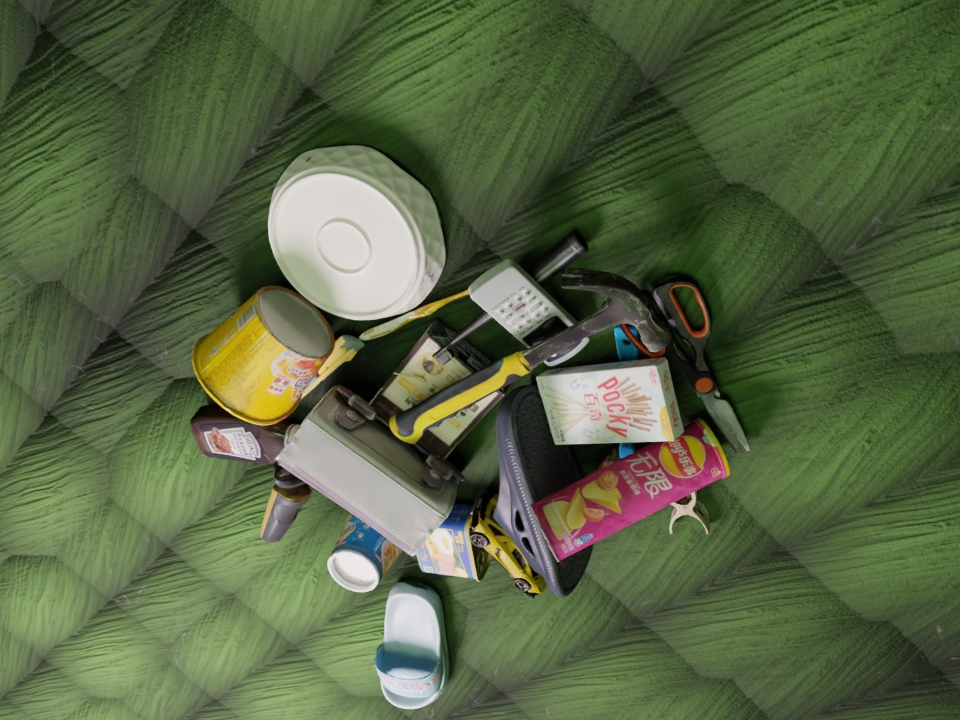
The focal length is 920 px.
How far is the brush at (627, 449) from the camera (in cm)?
103.7
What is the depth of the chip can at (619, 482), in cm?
99.7
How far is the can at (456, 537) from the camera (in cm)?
118.8
